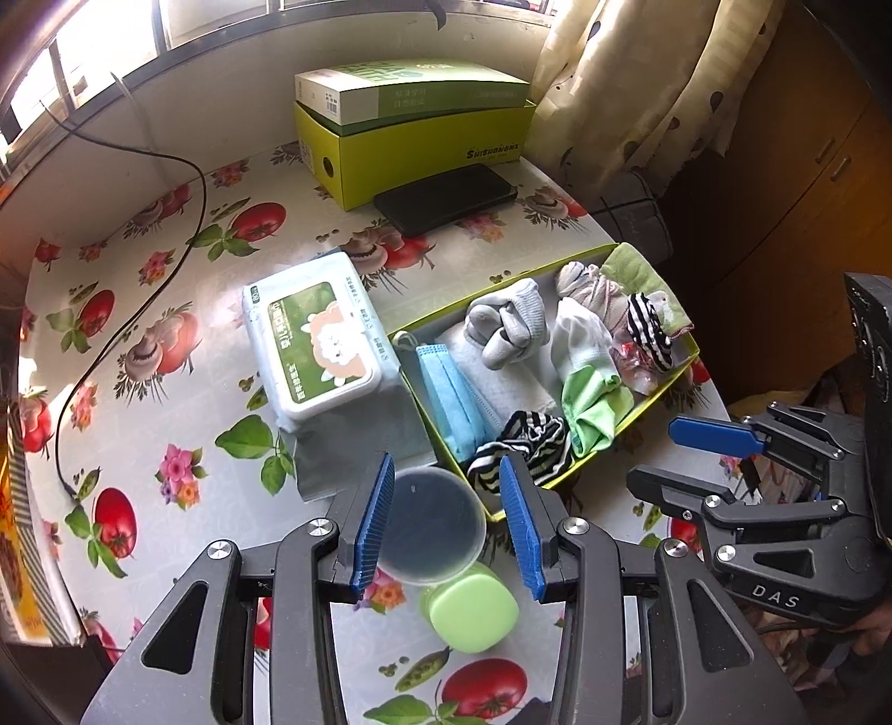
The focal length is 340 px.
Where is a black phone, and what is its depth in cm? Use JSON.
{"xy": [416, 207], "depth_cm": 34.1}
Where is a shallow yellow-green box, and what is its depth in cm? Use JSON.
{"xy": [357, 167], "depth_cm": 29.7}
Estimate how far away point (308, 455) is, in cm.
19.9
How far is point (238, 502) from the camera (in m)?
0.217
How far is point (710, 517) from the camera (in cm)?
9.2
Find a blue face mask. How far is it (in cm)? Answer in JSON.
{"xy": [463, 421], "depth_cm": 22.7}
